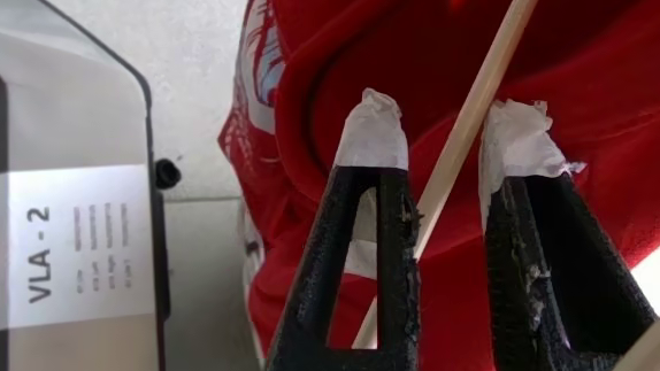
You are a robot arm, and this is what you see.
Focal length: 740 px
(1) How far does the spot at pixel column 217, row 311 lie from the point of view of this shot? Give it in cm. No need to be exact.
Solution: It's about 77cm away.
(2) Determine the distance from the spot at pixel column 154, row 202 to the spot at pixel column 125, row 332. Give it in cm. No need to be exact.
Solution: Approximately 9cm.
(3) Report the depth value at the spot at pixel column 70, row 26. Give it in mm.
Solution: 550mm from the camera.
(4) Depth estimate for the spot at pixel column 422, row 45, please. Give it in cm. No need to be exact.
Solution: About 17cm.
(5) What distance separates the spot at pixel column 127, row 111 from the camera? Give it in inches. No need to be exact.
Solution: It's about 21in away.
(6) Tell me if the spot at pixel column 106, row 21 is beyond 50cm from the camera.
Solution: yes
